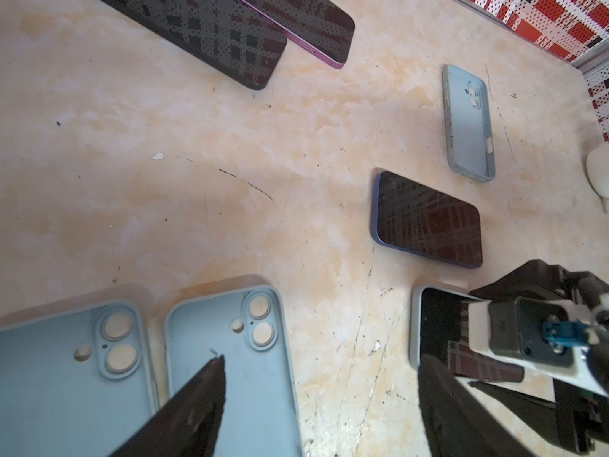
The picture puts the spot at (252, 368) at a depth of 0.183 meters.
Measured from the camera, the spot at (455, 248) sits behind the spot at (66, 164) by 0.090 meters.
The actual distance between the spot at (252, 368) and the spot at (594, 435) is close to 0.227 meters.
